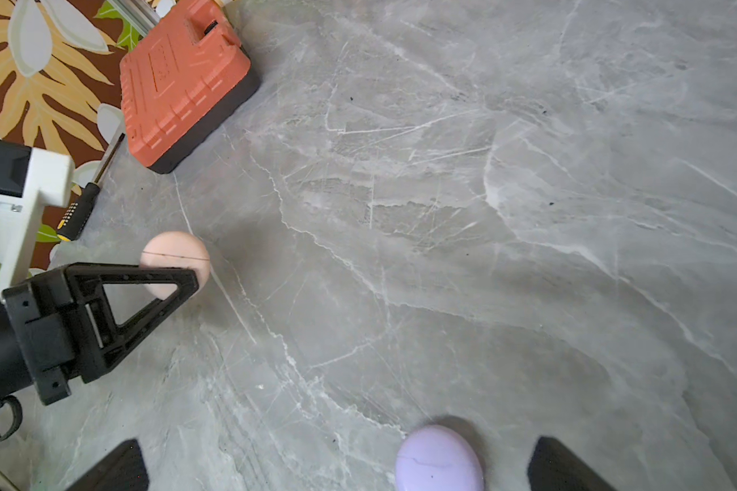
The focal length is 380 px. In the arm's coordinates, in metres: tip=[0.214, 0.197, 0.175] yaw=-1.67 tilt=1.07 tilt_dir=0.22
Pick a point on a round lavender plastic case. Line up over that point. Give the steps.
Round lavender plastic case: at (437, 468)
Spot straight below the gripper: (469, 473)
Offset right in the image ≈ -0.016 m
Offset up in the image ≈ 0.001 m
Image right, in the arm's axes = (cos(yaw), sin(yaw)) = (cos(-1.67), sin(-1.67)) = (-0.099, -0.995)
Image up, in the arm's axes = (-sin(yaw), cos(yaw)) = (0.995, -0.099)
Move = offset right · image right + offset up · image up = -0.016 · (-0.099, -0.995) + 0.001 · (0.995, -0.099) = (0.003, 0.016) m
New position = tip + move = (0.214, 0.197) + (0.003, 0.016) = (0.217, 0.213) m
Distance to move = √(0.003² + 0.016²) = 0.016 m
Lined up before the move (within 0.02 m)? 0.016 < 0.02, so yes
